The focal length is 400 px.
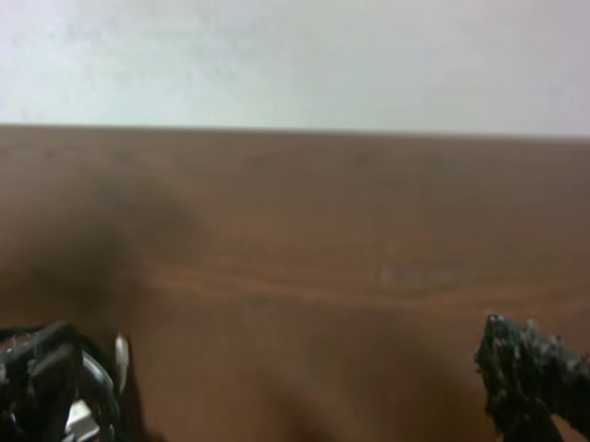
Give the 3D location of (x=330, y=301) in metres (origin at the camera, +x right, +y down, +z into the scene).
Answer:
(0.027, 0.064, 0.320)

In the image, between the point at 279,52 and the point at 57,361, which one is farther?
the point at 279,52

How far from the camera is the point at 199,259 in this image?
0.362 m

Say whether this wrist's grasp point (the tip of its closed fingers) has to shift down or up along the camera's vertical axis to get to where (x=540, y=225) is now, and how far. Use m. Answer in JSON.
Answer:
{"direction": "up", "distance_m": 0.030}

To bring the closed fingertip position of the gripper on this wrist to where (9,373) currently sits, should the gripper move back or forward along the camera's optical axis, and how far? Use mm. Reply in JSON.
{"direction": "back", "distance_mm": 26}

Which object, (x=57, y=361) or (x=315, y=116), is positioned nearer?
(x=57, y=361)

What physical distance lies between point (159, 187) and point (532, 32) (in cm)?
48.6

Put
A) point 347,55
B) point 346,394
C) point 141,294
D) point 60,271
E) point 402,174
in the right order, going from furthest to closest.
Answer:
point 347,55
point 402,174
point 60,271
point 141,294
point 346,394

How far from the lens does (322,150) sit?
0.542 meters

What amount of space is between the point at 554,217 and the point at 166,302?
38.3 cm

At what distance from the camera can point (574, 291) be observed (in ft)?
1.076

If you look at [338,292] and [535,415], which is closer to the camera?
[535,415]

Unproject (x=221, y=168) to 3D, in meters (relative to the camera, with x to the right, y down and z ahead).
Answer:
(-0.094, -0.067, 0.504)

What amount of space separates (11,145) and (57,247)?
31.5 centimetres

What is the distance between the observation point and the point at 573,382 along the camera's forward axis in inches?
2.72

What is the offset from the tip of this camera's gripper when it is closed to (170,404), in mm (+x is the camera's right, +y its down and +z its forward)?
(-73, 82, 152)

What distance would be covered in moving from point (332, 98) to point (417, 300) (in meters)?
0.330

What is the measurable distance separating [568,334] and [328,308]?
0.557 feet

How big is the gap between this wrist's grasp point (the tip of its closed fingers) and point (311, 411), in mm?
172

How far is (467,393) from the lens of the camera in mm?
255

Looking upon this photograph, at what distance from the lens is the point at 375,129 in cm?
57.0

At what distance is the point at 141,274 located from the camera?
34.6 cm

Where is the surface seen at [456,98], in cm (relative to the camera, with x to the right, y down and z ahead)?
(21.3, -16.2, 53.8)

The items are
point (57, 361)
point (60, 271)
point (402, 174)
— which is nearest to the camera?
point (57, 361)

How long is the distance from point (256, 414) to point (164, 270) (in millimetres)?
159

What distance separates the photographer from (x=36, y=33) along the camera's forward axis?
55.4 centimetres

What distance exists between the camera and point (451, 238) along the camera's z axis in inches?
15.18
